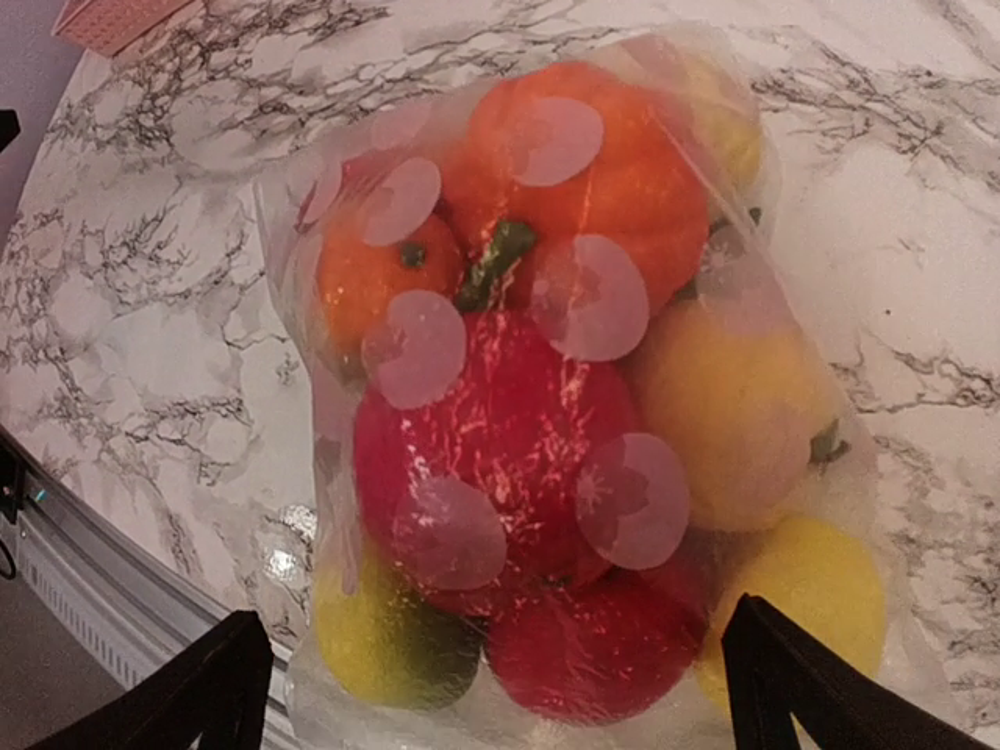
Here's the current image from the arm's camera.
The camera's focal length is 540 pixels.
After mirroring the image horizontally, which of the two has the larger x coordinate, the yellow fruit @ (814, 571) or the red fruit @ (466, 475)?
the red fruit
From the viewpoint of someone facing the lens, which side is the yellow fruit @ (814, 571) on when compared to the red fruit @ (466, 475), right or left?
left
